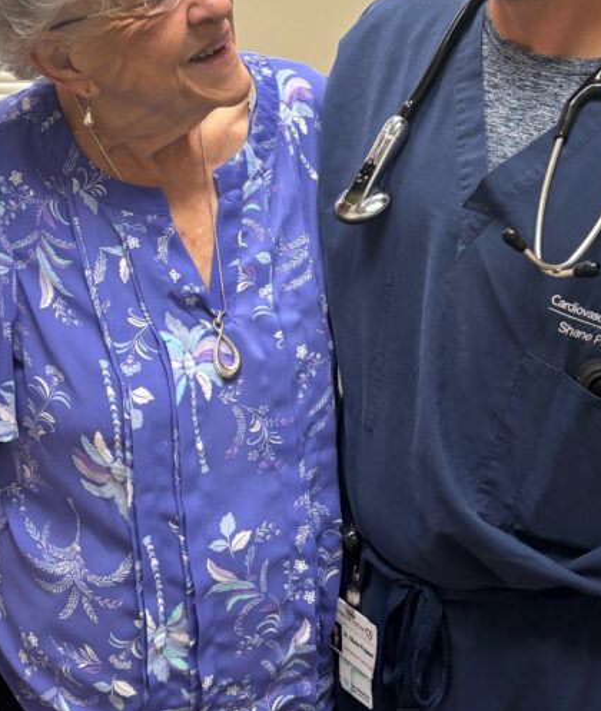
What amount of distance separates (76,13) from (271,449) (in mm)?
458

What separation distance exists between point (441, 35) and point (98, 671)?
2.35 feet

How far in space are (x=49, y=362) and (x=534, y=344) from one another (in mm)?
452

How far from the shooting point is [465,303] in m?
1.09

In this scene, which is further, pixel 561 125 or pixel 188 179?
pixel 188 179

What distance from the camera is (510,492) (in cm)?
111

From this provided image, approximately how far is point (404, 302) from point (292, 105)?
11.1 inches

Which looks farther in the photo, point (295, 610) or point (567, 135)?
point (295, 610)

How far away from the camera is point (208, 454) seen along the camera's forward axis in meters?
1.15

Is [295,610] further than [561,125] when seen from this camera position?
Yes

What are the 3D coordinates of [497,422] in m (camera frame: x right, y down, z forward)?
(0.18, 0.06, 1.09)

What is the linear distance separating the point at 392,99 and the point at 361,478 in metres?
0.38

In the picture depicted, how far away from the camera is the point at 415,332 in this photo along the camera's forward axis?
3.68 ft

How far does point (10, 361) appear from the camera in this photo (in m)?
1.15

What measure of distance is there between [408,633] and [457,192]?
0.43 m

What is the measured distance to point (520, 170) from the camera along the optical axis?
3.51 feet

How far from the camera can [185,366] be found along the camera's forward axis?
114 cm

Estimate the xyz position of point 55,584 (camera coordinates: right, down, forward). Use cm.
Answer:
(-24, 22, 119)

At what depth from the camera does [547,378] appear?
1067mm

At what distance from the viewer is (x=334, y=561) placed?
1248 mm

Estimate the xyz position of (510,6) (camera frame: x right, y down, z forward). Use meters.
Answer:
(0.20, -0.33, 1.10)
